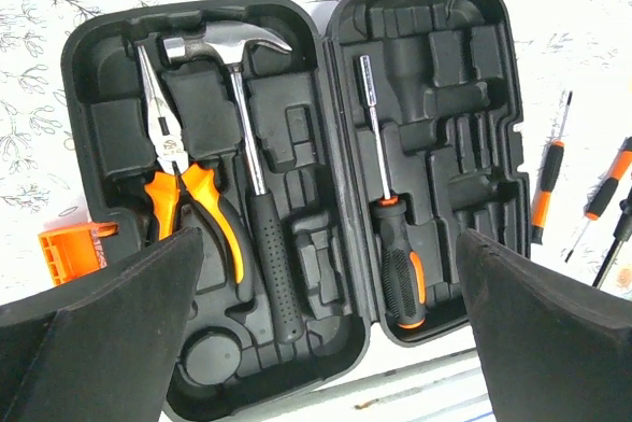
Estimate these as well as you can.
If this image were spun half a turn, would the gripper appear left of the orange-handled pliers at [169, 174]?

yes

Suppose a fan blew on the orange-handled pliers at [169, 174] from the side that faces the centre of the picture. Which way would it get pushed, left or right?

left

